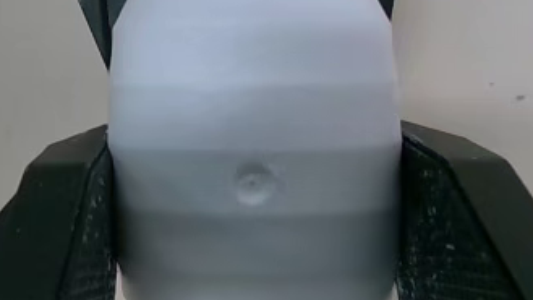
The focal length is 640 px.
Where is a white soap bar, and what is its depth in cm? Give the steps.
Position in the image: (255, 127)
Edge pixels: (112, 154), (399, 154)
Size in pixels = 399 - 112 = 287 px
Real size ≈ 3.8 cm
Distance from the camera = focal length · real size / size in pixels = 640 · 3.8 / 287 = 8.5 cm
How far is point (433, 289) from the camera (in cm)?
7.5
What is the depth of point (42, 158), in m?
0.08
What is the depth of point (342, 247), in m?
0.08
